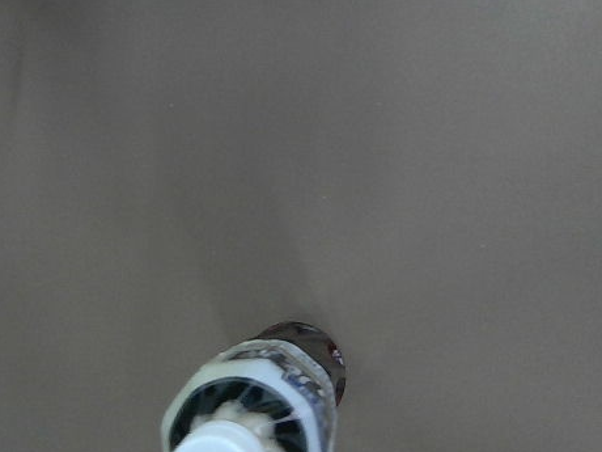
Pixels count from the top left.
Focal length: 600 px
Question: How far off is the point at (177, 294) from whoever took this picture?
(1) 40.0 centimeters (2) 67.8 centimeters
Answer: (1) 40.0 centimeters

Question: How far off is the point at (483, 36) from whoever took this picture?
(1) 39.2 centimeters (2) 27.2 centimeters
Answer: (1) 39.2 centimeters

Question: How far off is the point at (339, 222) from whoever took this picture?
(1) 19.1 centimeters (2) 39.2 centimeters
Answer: (2) 39.2 centimeters

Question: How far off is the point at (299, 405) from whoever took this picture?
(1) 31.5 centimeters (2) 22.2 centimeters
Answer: (2) 22.2 centimeters

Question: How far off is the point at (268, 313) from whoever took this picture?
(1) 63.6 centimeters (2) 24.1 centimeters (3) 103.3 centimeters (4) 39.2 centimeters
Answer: (4) 39.2 centimeters

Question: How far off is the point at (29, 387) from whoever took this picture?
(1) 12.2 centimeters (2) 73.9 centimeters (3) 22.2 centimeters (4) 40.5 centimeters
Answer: (4) 40.5 centimeters

